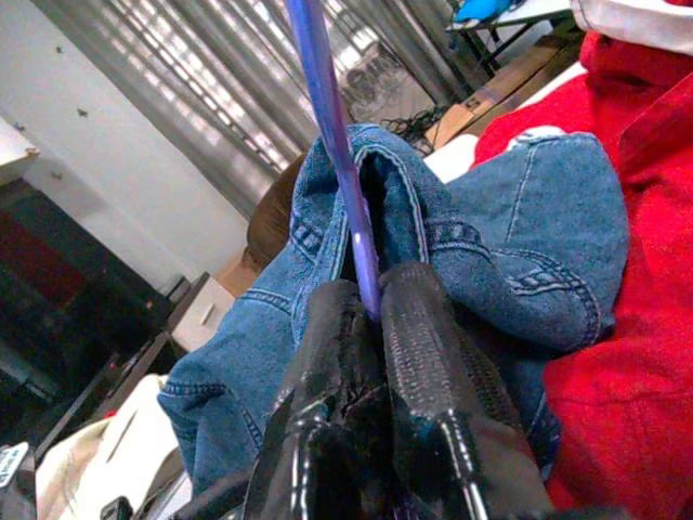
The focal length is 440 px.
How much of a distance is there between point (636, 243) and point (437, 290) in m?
0.148

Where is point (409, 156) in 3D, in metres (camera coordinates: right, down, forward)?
(0.018, -0.029, 0.128)

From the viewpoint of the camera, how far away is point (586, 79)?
33.8cm

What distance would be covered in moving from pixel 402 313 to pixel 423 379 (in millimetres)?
15

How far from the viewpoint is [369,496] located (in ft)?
0.202

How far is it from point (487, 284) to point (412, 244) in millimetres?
27

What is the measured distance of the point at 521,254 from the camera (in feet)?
0.636

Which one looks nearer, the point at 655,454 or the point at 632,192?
the point at 655,454

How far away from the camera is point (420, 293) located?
0.077 metres

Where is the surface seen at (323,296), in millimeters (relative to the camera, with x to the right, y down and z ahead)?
(-5, 8, 89)

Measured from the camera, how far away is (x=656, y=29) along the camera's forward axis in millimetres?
225

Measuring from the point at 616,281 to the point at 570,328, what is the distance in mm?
37

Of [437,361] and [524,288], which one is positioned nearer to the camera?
[437,361]

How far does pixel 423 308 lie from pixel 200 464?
6.17 inches

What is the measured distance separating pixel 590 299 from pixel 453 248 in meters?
0.078

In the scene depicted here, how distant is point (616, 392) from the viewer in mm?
133

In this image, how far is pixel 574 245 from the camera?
0.192 meters

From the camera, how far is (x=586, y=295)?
0.168 m

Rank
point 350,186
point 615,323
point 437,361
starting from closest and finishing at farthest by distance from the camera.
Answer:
point 437,361
point 350,186
point 615,323

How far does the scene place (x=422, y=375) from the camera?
6.1 cm

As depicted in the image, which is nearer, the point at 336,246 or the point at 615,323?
the point at 336,246

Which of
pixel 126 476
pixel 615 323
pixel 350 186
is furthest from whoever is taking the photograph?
pixel 126 476

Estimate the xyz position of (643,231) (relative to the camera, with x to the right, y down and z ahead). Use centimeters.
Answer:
(12.5, -1.0, 18.4)
